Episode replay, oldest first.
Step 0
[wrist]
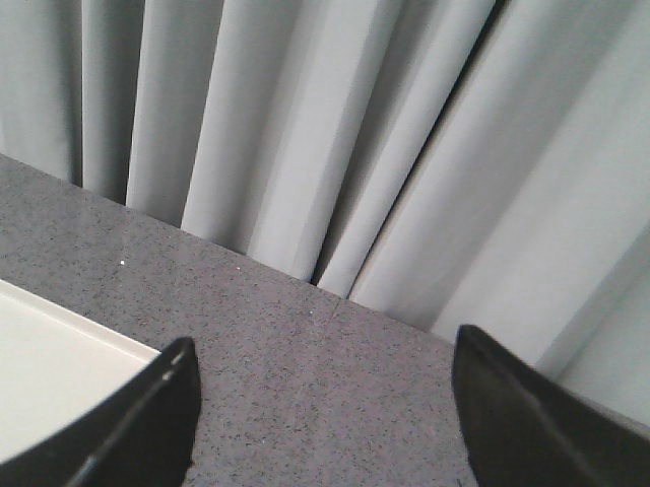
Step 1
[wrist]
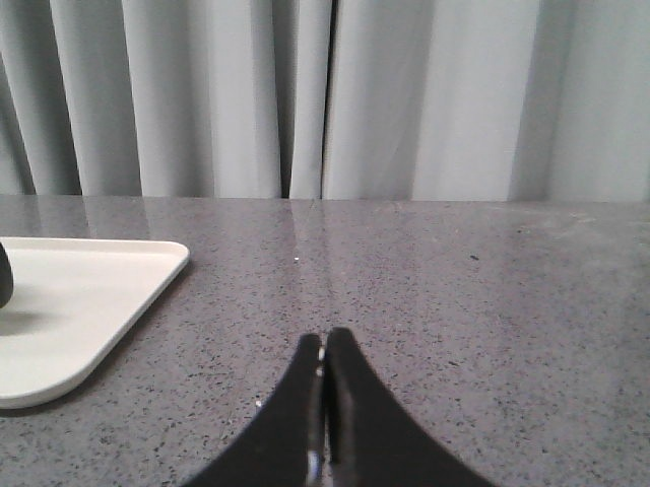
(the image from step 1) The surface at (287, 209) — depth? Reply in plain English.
Along the camera's viewing axis, the surface at (287, 209) is 604mm out.

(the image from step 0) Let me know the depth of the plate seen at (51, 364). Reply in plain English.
From where the picture was taken, the plate seen at (51, 364) is about 433mm away.

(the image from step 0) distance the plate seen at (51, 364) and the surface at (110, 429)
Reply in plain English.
The plate seen at (51, 364) and the surface at (110, 429) sit about 418mm from each other.

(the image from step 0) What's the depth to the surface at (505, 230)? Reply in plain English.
The camera is separated from the surface at (505, 230) by 587mm.

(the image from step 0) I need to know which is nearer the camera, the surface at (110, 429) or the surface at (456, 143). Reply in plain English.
Of the surface at (110, 429) and the surface at (456, 143), the camera is closer to the surface at (110, 429).

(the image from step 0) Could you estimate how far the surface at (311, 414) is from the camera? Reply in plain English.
From where the picture was taken, the surface at (311, 414) is about 473mm away.

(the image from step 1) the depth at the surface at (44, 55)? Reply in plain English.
Judging by eye, the surface at (44, 55) is 645mm from the camera.

